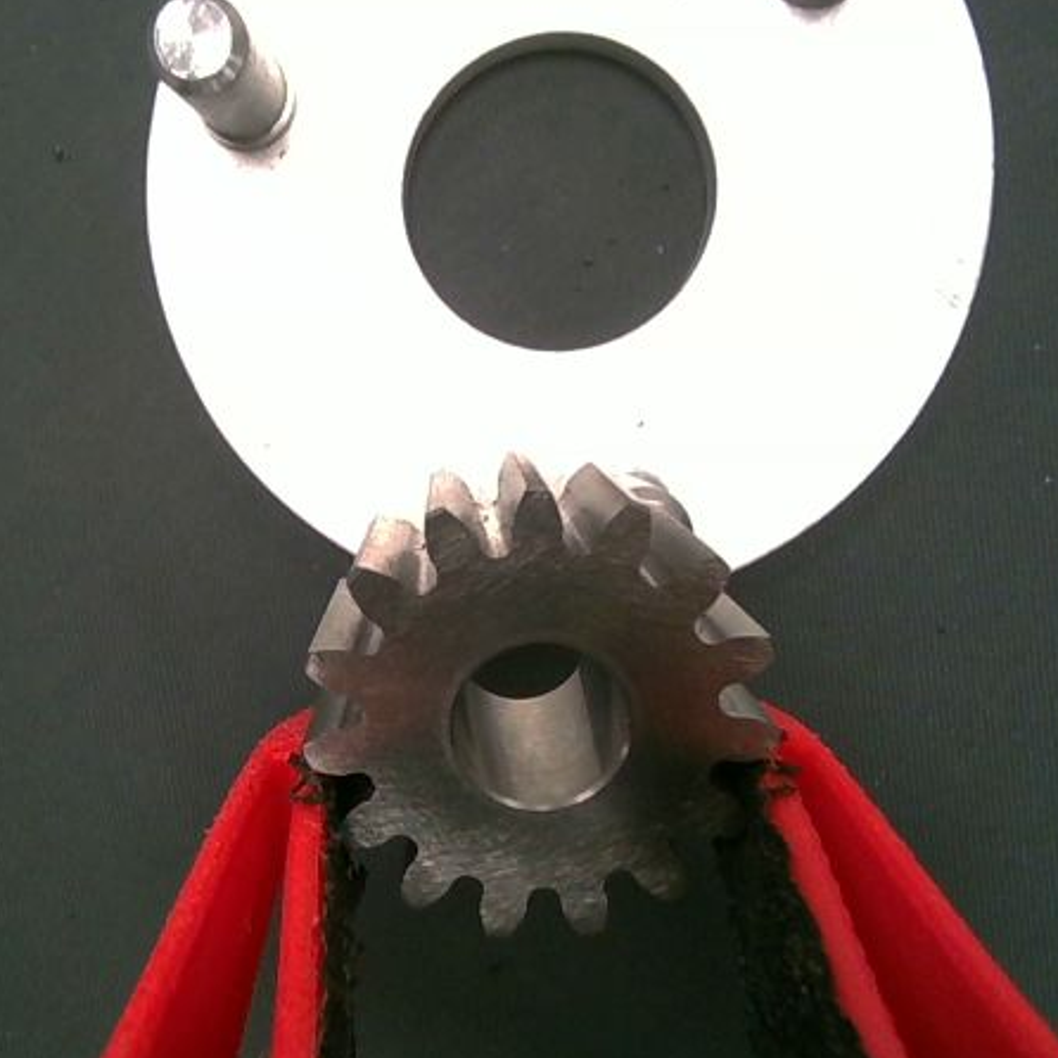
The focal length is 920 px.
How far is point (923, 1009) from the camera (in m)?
0.066
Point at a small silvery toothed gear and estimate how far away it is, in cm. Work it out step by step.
Position in the image: (539, 715)
Opposite edges: (392, 519), (681, 884)
Span in pixels = sqrt((681 - 392)^2 + (884 - 519)^2) = 466 px
True span ≈ 4.3 cm
Distance = focal length * true span / span in pixels = 920 * 4.3 / 466 = 8.5 cm
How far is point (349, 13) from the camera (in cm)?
14.6
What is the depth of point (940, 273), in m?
0.145
